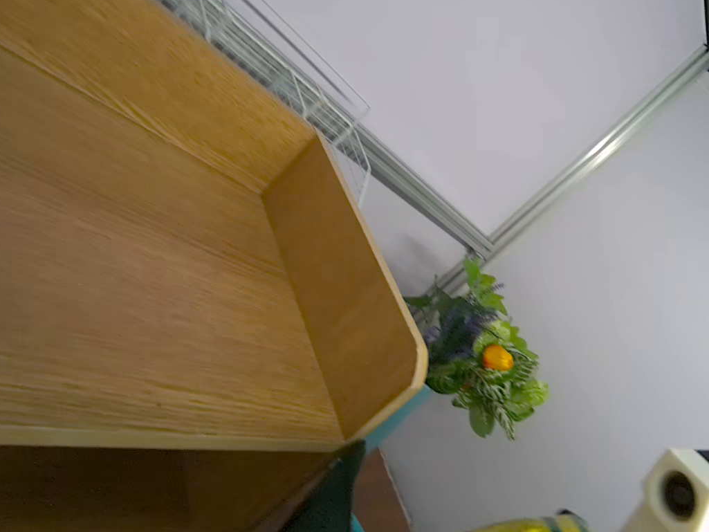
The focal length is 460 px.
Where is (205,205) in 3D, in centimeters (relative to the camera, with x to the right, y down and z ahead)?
(-10.4, -4.2, 39.9)

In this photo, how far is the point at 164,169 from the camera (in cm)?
39.3

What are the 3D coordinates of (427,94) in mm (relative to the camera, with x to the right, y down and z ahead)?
(113, -235, 693)

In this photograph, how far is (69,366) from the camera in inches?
9.26

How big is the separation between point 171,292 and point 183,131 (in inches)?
6.43

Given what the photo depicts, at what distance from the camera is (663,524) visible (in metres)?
0.19

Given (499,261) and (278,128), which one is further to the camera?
(499,261)

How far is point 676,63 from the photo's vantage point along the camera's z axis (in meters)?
0.80

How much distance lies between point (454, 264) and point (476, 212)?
0.13 meters

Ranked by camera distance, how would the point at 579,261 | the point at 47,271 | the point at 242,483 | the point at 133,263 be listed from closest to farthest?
the point at 47,271, the point at 133,263, the point at 242,483, the point at 579,261

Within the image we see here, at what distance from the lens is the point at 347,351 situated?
34.4cm

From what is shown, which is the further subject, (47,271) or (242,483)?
(242,483)

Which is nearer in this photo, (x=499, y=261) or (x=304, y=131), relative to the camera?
(x=304, y=131)

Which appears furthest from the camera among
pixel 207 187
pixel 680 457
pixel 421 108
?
pixel 421 108

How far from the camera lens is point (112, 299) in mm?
275

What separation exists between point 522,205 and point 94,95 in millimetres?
760

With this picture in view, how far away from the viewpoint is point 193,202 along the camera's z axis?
15.39 inches

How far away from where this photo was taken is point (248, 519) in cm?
36.1

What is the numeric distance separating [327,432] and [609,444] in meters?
0.63

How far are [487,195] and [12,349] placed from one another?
77.8cm

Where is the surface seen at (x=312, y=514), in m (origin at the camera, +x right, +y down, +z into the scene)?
(-0.023, 0.148, 0.306)

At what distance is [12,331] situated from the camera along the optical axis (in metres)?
0.23

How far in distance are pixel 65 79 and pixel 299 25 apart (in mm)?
296
